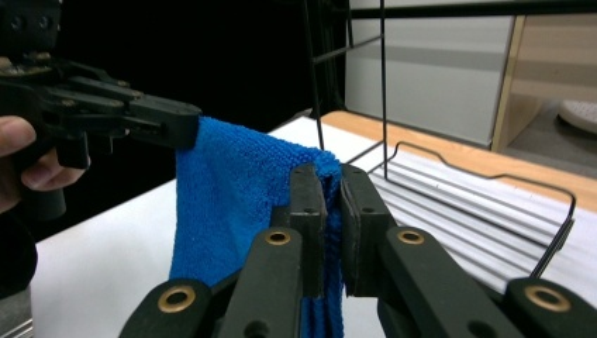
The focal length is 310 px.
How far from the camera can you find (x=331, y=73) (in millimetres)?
1502

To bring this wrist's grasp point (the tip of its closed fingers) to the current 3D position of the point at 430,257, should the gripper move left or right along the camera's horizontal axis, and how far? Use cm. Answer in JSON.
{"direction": "right", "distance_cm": 1.8}

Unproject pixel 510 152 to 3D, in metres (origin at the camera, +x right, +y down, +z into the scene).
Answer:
(1.015, -0.076, 1.451)

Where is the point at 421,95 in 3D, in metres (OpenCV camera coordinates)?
(0.626, -0.372, 1.542)

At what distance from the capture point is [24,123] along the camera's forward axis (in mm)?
165

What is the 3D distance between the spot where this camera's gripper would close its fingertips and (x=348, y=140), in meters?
0.439

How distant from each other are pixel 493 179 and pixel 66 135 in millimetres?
442

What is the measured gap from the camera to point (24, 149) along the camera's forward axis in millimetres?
191

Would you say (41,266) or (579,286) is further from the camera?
(41,266)

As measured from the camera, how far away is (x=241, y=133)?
15.7 cm

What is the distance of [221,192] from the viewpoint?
0.567 feet

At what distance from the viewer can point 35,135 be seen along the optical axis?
6.73 inches

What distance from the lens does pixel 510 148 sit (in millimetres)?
1479

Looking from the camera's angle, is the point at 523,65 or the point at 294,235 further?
the point at 523,65

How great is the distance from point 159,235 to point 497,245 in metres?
0.396

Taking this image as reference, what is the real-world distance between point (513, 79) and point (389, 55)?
57.4cm

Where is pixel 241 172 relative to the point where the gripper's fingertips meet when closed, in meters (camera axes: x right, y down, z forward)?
(-0.037, -0.005, 0.040)

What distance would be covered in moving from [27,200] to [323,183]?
0.758 ft

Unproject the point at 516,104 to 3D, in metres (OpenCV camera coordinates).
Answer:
(0.985, -0.288, 1.371)

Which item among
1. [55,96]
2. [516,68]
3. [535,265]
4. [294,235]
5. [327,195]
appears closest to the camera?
[294,235]

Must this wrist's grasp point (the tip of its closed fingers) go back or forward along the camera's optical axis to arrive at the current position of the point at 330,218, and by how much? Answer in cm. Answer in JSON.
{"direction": "back", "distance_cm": 2.1}

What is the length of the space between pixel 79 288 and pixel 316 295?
384 millimetres

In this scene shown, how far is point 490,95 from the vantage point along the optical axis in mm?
1296

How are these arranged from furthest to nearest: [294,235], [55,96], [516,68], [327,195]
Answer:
[516,68] > [55,96] > [327,195] > [294,235]

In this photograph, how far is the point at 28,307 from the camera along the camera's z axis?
13.14 inches

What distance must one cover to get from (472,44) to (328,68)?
0.621 m
